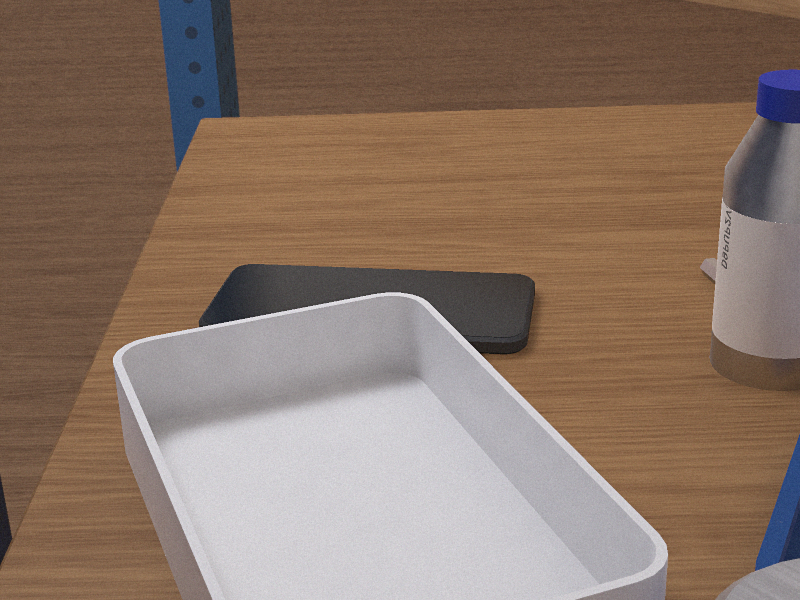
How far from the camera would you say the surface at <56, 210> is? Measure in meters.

2.55 m, roughly.

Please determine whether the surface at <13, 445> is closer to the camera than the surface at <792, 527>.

nope

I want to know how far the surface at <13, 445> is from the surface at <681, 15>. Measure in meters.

The distance is about 2.73 m.

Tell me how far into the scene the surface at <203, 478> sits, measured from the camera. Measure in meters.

The camera is 0.49 m from the surface at <203, 478>.

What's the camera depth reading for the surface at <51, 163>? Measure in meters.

Roughly 2.81 m from the viewpoint.

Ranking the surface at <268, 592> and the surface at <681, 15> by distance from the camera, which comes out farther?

I think the surface at <681, 15>.

